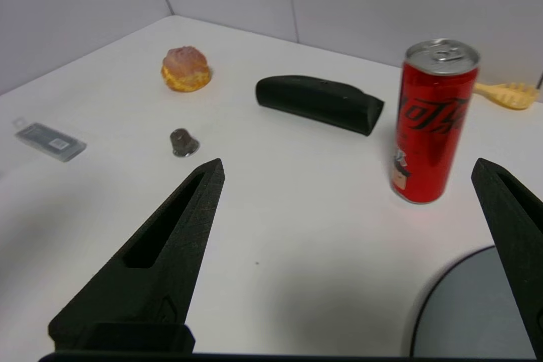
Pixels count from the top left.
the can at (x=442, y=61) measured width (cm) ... 5.4
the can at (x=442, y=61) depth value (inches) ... 9.2
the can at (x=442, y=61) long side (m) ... 0.156
